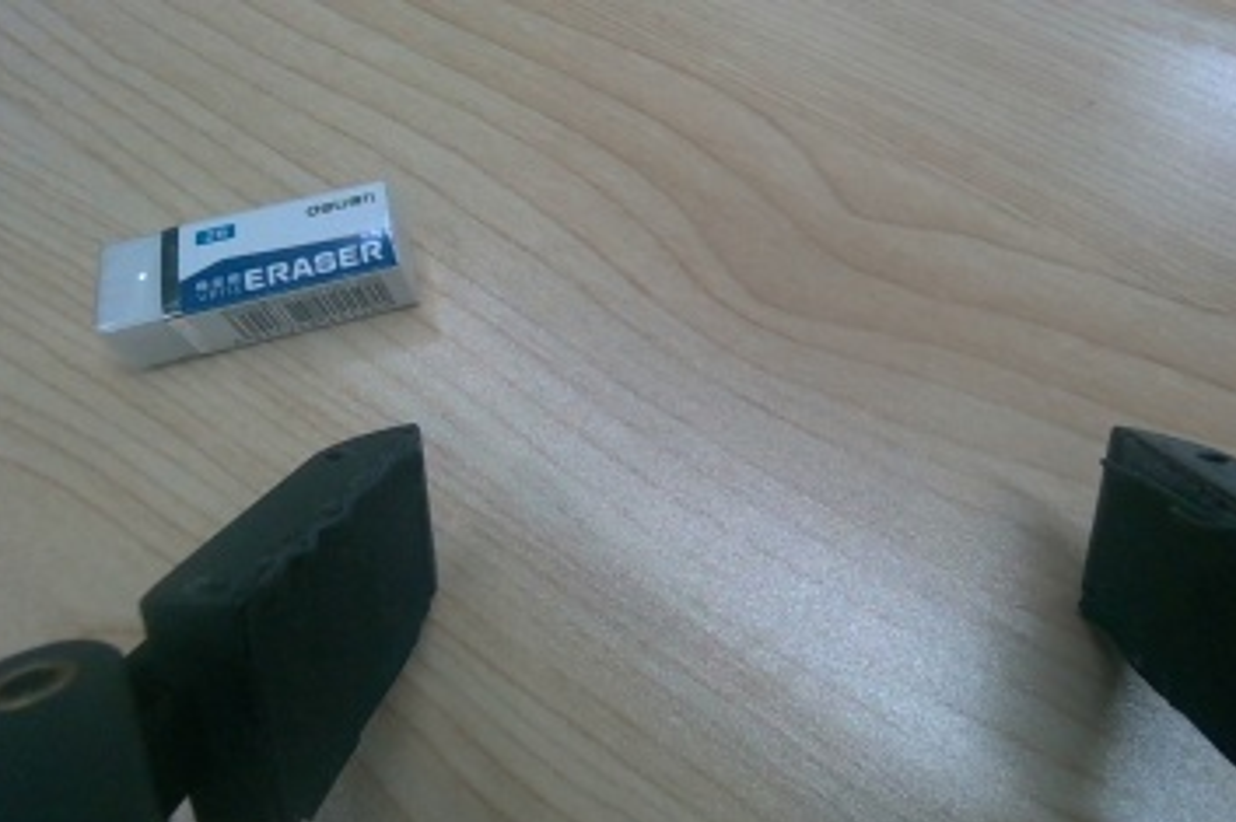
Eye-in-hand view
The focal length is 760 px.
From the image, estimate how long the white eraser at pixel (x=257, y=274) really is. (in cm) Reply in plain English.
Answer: Tip to tip, the white eraser at pixel (x=257, y=274) measures about 4.4 cm.
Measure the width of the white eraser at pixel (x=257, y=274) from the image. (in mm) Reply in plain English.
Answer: A gripper closing on the white eraser at pixel (x=257, y=274) needs an opening of about 19 mm.
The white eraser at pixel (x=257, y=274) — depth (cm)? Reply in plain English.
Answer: The depth of the white eraser at pixel (x=257, y=274) is 11.1 cm.
